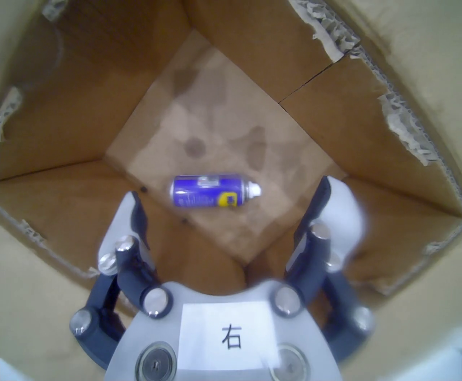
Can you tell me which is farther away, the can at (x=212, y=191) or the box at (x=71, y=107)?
the can

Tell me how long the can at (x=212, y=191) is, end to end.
about 12.1 centimetres

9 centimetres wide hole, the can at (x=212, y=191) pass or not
yes

